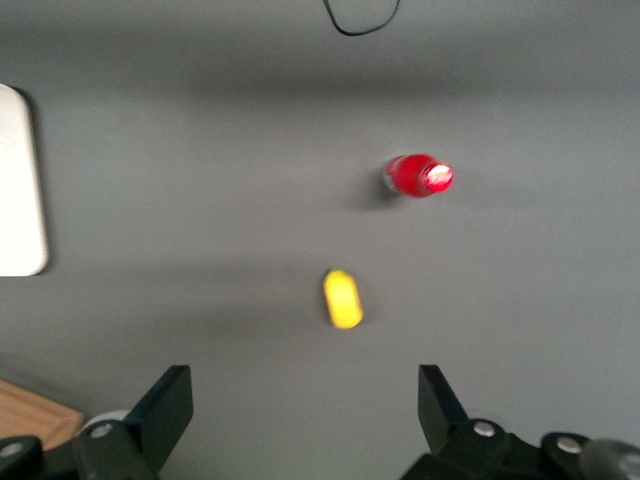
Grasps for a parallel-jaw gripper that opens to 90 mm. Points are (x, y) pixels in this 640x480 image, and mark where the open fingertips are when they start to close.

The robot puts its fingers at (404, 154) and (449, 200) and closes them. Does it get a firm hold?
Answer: Yes

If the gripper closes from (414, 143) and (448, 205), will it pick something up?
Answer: Yes

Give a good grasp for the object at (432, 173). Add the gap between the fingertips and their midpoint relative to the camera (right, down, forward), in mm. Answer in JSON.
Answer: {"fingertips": [[420, 205], [425, 148]], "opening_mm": 58, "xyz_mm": [102, -65, 396]}

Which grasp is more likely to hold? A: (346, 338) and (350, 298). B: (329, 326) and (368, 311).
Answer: B

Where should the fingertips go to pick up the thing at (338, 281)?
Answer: [[321, 302], [362, 291]]

